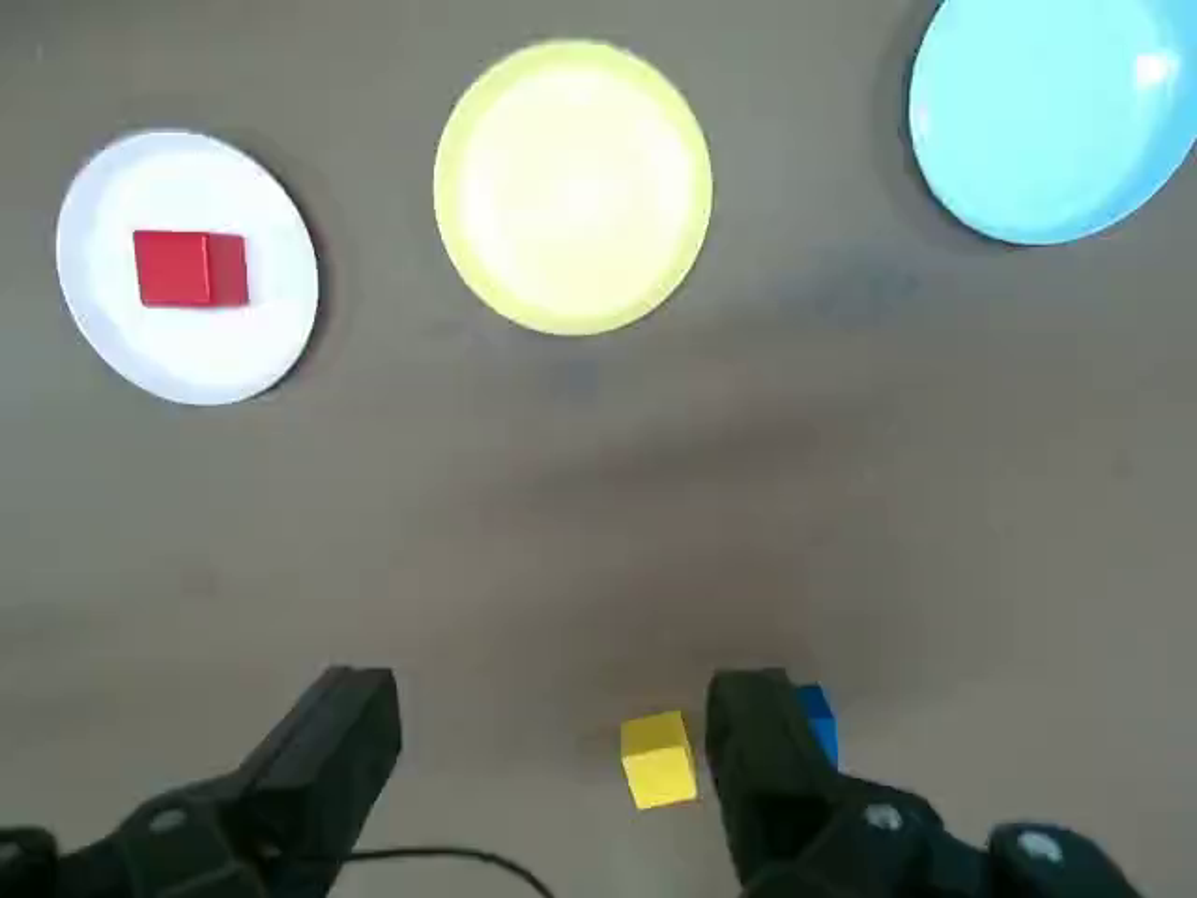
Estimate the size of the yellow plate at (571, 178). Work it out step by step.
True size ≈ 18.6 cm
Edge pixels: (573, 42), (573, 333)
Apparent size = 333 − 42 = 291 px
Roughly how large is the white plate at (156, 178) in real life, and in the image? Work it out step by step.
True size ≈ 18.5 cm
Edge pixels: (187, 133), (187, 403)
Apparent size = 403 − 133 = 270 px
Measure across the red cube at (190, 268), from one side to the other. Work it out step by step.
True size ≈ 4.8 cm
Edge pixels: (190, 232), (190, 307)
Apparent size = 307 − 232 = 75 px
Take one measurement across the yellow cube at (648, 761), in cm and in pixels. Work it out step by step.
True size ≈ 5.2 cm
Edge pixels: (625, 766), (691, 753)
Apparent size = √((691 − 625)² + (766 − 753)²) = 67 px
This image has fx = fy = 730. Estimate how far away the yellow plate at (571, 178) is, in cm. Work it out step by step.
Distance = focal length × true size / apparent size = 730 × 18.6 / 291 = 46.7 cm
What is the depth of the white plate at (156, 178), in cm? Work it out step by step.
Distance = focal length × true size / apparent size = 730 × 18.5 / 270 = 50.0 cm
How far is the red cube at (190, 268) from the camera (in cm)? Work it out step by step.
Distance = focal length × true size / apparent size = 730 × 4.8 / 75 = 46.7 cm
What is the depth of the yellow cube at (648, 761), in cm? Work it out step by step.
Distance = focal length × true size / apparent size = 730 × 5.2 / 67 = 56.7 cm
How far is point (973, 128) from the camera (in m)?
0.47
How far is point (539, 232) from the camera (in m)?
0.50
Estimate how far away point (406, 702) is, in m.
0.60
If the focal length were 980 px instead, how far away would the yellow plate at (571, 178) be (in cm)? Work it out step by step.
Distance = focal length × true size / apparent size = 980 × 18.6 / 291 = 62.6 cm
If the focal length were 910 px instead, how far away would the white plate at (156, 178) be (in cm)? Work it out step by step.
Distance = focal length × true size / apparent size = 910 × 18.5 / 270 = 62.4 cm
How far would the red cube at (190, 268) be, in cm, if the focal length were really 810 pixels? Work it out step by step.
Distance = focal length × true size / apparent size = 810 × 4.8 / 75 = 51.8 cm
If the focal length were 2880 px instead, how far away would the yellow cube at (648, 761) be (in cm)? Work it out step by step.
Distance = focal length × true size / apparent size = 2880 × 5.2 / 67 = 223.5 cm
